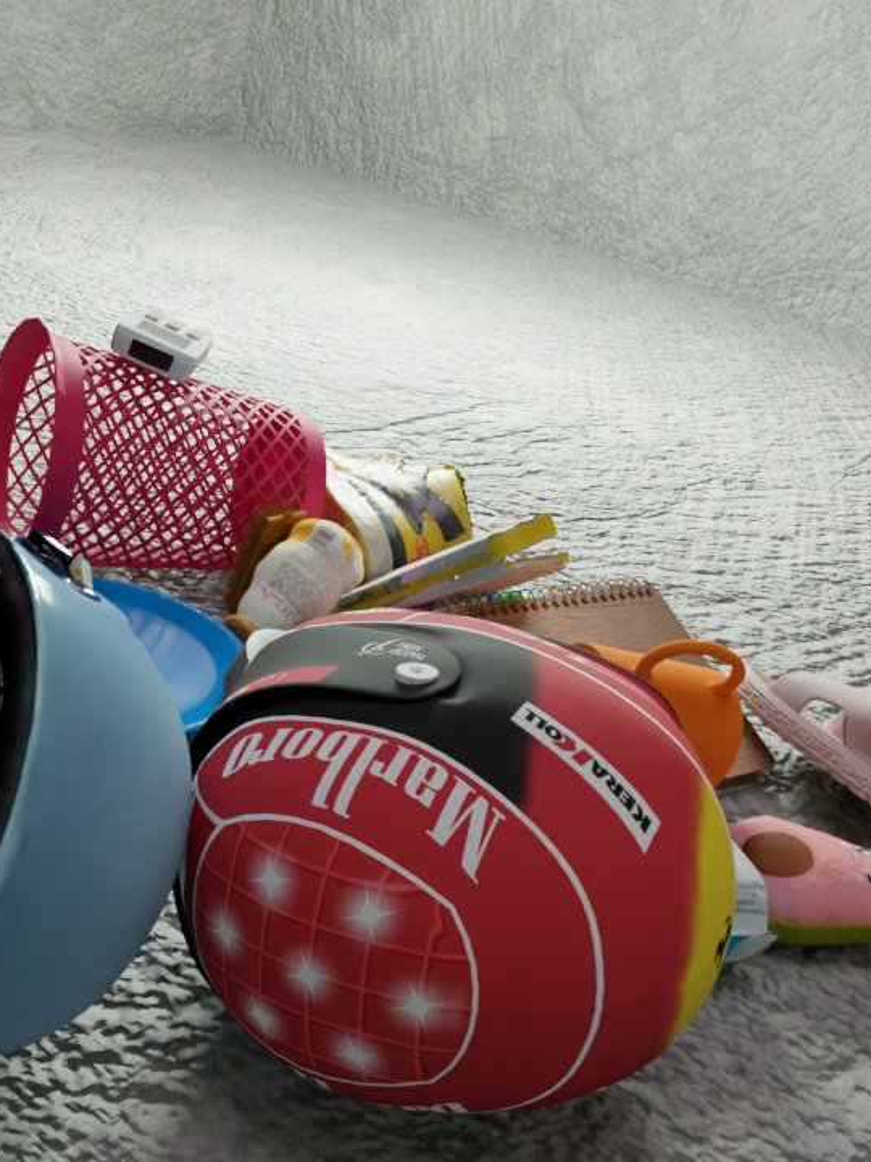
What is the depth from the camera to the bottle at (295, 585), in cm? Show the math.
Edge pixels: (231, 581), (363, 580)
Physical size across the line of sight ≈ 9.3 cm
Size in pixels = √((363 - 231)² + (581 - 580)²) = 132 px
Focal length ≈ 1480 px
Distance = focal length × physical size / size in pixels = 1480 × 9.3 / 132 = 104.3 cm
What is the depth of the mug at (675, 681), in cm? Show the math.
Edge pixels: (579, 642), (718, 784)
Physical size across the line of sight ≈ 11.8 cm
Size in pixels = √((718 - 579)² + (784 - 642)²) = 199 px
Distance = focal length × physical size / size in pixels = 1480 × 11.8 / 199 = 87.8 cm
